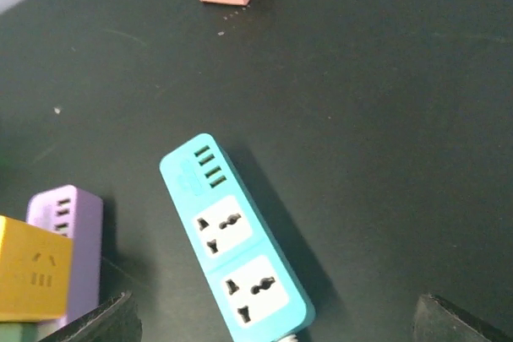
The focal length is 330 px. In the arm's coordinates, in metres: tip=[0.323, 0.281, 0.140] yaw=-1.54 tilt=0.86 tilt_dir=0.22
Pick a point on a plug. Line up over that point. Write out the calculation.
Plug: pixel (264, 302)
Spot straight below the gripper: (319, 324)
Gap right in the image ≈ -0.030 m
Gap up in the image ≈ 0.012 m
Image right, in the arm's axes = (cos(yaw), sin(yaw)) = (cos(-1.54), sin(-1.54)) = (0.031, -1.000)
Image up, in the arm's axes = (-sin(yaw), cos(yaw)) = (1.000, 0.031)
Move = gap right * image right + gap up * image up = -0.030 * (0.031, -1.000) + 0.012 * (1.000, 0.031) = (0.011, 0.030) m
New position = tip + move = (0.323, 0.281) + (0.011, 0.030) = (0.334, 0.311) m
Length of the move = sqrt(0.011^2 + 0.030^2) = 0.032 m
Lined up before moving (within 0.02 m)? 0.032 >= 0.02, so no
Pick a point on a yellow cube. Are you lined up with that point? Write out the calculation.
Yellow cube: pixel (35, 254)
Spot straight below the gripper: (319, 324)
Gap right in the image ≈ -0.180 m
Gap up in the image ≈ 0.043 m
Image right, in the arm's axes = (cos(yaw), sin(yaw)) = (cos(-1.54), sin(-1.54)) = (0.031, -1.000)
Image up, in the arm's axes = (-sin(yaw), cos(yaw)) = (1.000, 0.031)
Move = gap right * image right + gap up * image up = -0.180 * (0.031, -1.000) + 0.043 * (1.000, 0.031) = (0.037, 0.181) m
New position = tip + move = (0.323, 0.281) + (0.037, 0.181) = (0.360, 0.462) m
Length of the move = sqrt(0.037^2 + 0.181^2) = 0.185 m
Lined up (within 0.02 m)? 0.185 >= 0.02, so no
